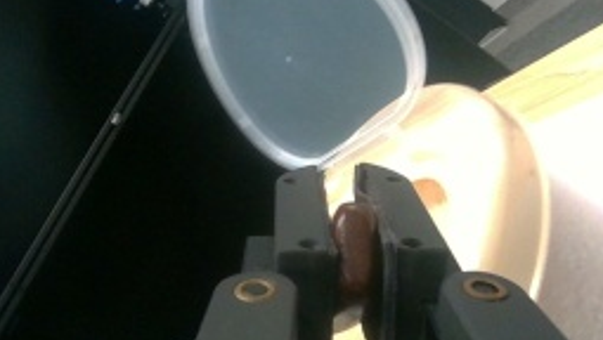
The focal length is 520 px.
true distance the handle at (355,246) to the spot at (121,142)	127.0 cm
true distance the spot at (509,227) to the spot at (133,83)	128.4 cm
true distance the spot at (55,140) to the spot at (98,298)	38.7 cm
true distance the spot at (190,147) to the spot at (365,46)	116.7 cm
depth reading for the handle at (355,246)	9.0 cm
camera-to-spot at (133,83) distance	132.1 cm
